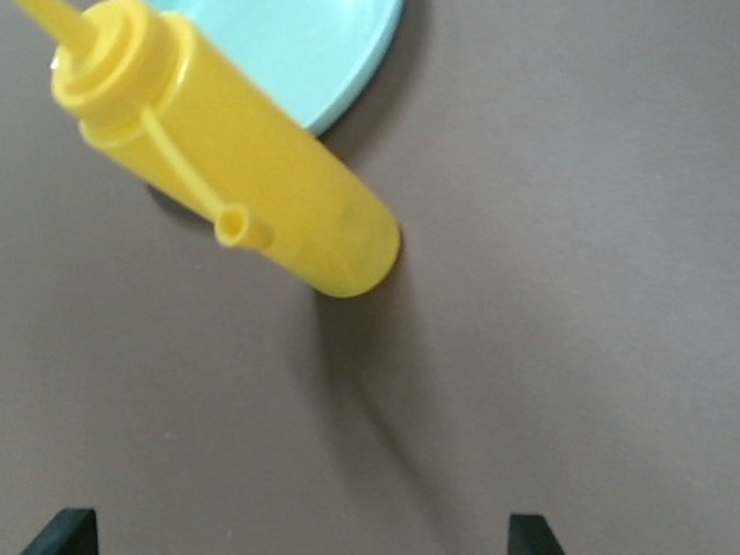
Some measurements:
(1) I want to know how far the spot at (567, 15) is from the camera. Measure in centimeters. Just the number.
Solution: 30.6
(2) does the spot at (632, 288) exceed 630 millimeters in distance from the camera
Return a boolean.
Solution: False
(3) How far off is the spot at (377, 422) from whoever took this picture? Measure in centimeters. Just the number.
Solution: 28.1
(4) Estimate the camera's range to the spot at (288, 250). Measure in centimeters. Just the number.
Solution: 25.7
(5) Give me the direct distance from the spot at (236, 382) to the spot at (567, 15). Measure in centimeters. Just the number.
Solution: 22.1
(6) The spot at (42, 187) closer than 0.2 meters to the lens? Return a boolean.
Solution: False
